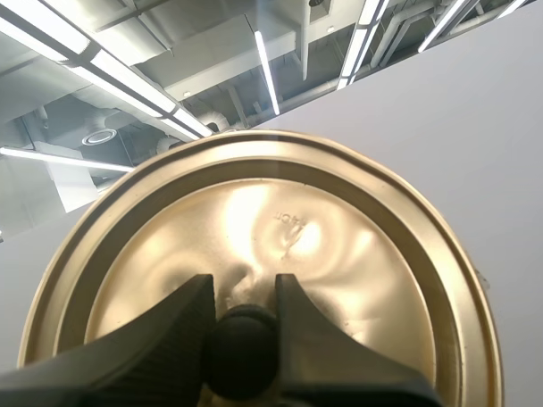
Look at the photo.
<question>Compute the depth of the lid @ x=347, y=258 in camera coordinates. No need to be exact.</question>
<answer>14 cm</answer>
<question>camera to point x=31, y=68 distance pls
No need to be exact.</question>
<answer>167 cm</answer>
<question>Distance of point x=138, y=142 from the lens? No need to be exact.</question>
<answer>301 cm</answer>
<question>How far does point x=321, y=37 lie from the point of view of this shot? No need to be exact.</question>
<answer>255 cm</answer>
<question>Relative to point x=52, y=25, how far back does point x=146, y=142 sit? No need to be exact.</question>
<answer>189 cm</answer>
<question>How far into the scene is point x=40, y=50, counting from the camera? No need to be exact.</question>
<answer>120 cm</answer>
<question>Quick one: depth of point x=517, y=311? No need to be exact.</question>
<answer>25 cm</answer>
